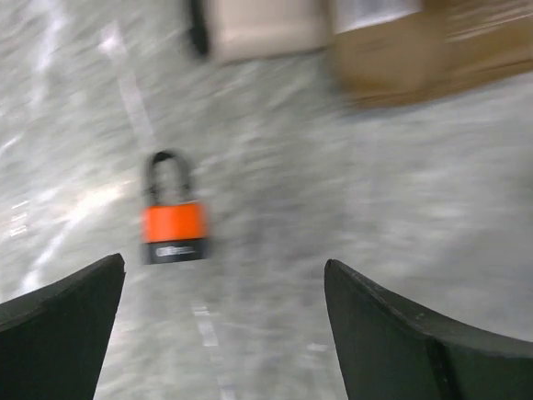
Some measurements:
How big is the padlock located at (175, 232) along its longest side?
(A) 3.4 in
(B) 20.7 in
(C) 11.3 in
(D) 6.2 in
(A)
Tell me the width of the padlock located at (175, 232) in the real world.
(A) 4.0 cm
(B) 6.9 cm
(A)
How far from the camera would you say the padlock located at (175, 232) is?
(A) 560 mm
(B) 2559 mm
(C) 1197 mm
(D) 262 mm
(D)
